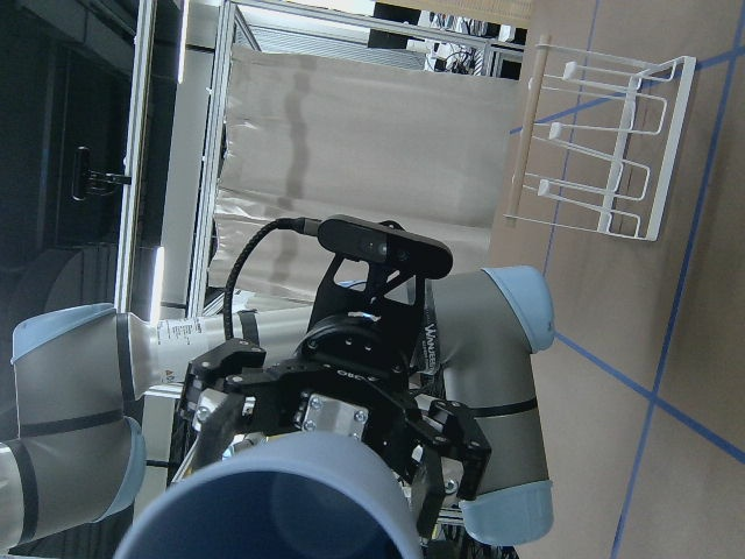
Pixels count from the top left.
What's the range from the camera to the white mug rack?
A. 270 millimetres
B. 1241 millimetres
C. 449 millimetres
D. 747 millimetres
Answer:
D
